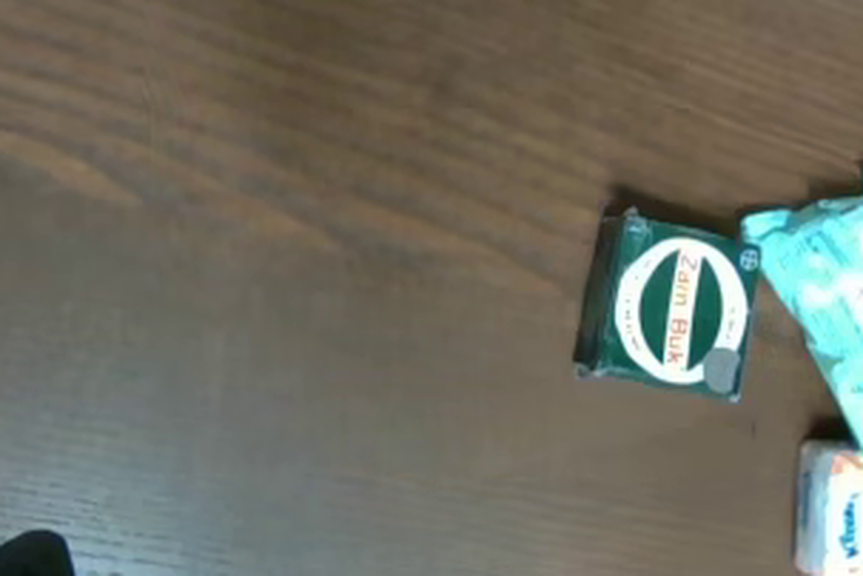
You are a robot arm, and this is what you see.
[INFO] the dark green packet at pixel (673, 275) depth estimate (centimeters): 35.8
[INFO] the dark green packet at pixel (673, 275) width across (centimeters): 6.4
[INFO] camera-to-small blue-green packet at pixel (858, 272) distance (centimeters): 37.4
